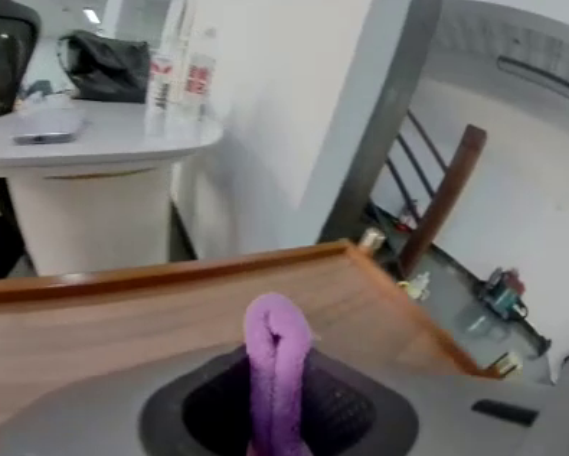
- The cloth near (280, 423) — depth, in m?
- Around 0.079 m.
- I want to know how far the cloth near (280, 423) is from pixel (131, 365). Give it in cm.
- 10.4 cm or so.
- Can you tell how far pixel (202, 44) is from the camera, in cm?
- Its depth is about 37.0 cm.
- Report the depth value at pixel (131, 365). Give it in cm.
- 10.9 cm.
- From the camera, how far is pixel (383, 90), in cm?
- Estimated at 37.3 cm.
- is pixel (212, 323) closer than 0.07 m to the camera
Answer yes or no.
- No.
